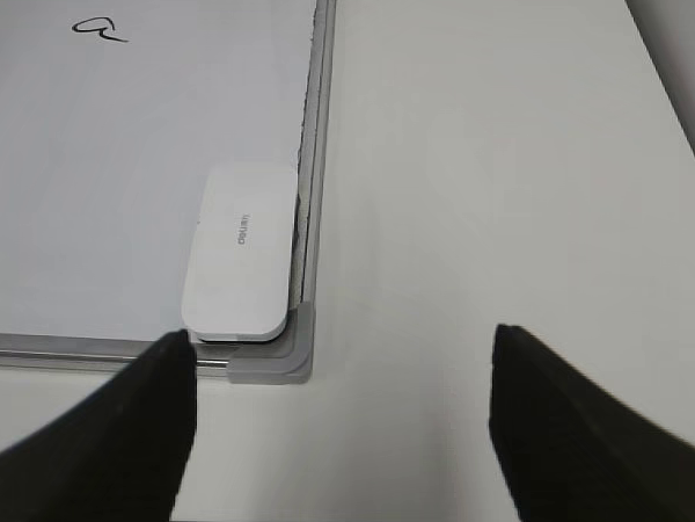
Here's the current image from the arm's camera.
[INFO] the spot at (189, 277) vs the white table at (496, 164) nearer camera: spot at (189, 277)
[INFO] foreground pick, the spot at (49, 430) vs the spot at (540, 42): spot at (49, 430)
[INFO] depth at the spot at (72, 183) (centimeters): 41.1
